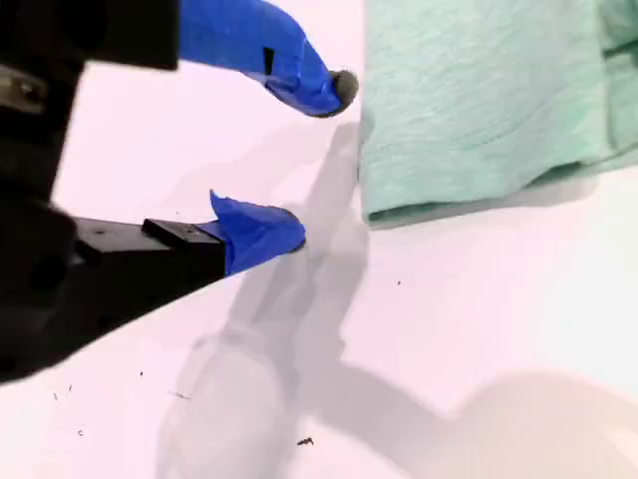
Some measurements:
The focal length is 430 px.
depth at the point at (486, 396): 113 millimetres
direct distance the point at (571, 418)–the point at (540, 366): 13 millimetres
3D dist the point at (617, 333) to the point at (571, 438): 28 millimetres
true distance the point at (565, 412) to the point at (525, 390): 10 millimetres
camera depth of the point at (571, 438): 97 millimetres
